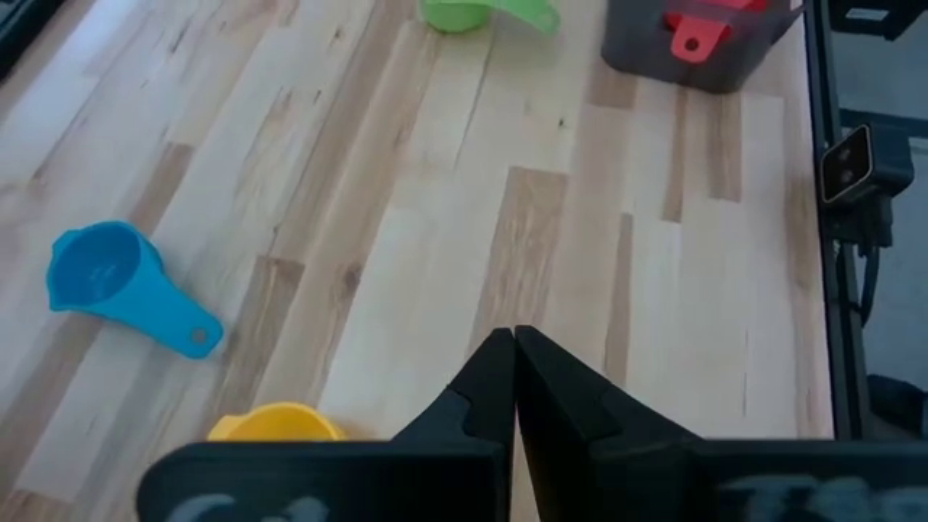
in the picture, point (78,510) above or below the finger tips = below
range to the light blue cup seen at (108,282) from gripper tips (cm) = 36.6
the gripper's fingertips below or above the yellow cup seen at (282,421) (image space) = above
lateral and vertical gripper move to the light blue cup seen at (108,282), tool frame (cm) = 28.0 to the left; 7.4 down
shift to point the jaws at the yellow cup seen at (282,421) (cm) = 12.1 to the left; 12.6 down
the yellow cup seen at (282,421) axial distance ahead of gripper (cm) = 13.3
